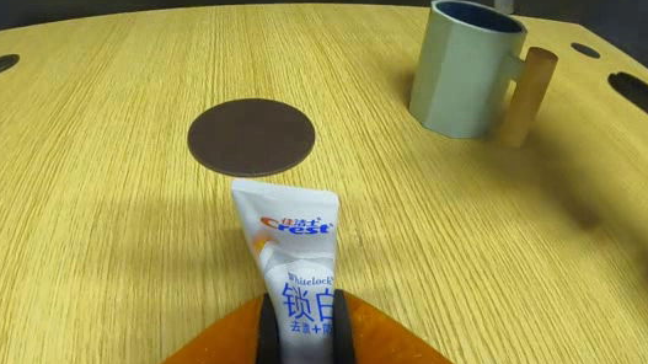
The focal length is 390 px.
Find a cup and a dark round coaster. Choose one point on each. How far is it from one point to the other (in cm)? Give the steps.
Cup: at (470, 55), depth ≈ 27.0 cm
Dark round coaster: at (251, 135), depth ≈ 30.1 cm
Difference in the image plane ≈ 17.9 cm
Depth difference = 30.1 - 27.0 = 3.1 cm
Total distance = sqrt(difference in the image plane^2 + depth difference^2) = sqrt(17.9^2 + 3.1^2) = 18.2 cm
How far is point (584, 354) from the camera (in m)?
0.152
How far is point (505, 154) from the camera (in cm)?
29.9
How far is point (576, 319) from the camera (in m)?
0.173
